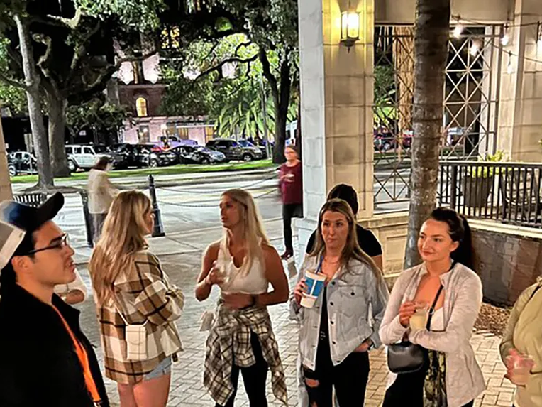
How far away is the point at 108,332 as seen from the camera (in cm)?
281

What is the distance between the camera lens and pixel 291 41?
13840mm

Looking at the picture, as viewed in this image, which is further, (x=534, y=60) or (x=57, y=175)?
(x=57, y=175)

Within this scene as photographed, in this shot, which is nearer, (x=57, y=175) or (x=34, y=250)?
(x=34, y=250)

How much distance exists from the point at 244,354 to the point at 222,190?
15.1 meters

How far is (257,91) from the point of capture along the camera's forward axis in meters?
35.3

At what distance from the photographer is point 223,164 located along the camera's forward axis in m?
31.0

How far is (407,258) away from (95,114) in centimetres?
2944

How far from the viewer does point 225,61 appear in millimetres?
25470

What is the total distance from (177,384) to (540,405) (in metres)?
3.05

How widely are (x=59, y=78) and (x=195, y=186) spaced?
953cm

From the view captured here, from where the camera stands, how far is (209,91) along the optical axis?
34317 millimetres

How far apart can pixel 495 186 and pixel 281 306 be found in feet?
11.7

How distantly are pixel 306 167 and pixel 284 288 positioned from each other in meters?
3.72

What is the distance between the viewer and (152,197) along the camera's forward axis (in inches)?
399

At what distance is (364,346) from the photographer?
282cm

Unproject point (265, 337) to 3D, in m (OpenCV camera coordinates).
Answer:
(-0.04, 0.89, 3.17)

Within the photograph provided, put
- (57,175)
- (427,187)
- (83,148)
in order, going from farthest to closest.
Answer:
(83,148), (57,175), (427,187)

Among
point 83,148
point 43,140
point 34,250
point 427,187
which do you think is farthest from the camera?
point 83,148

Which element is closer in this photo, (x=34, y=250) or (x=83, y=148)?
(x=34, y=250)

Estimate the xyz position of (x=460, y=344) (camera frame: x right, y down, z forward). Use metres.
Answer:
(0.94, 0.70, 2.37)

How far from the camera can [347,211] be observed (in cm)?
293

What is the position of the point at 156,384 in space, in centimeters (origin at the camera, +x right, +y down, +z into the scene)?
(-72, 113, 295)
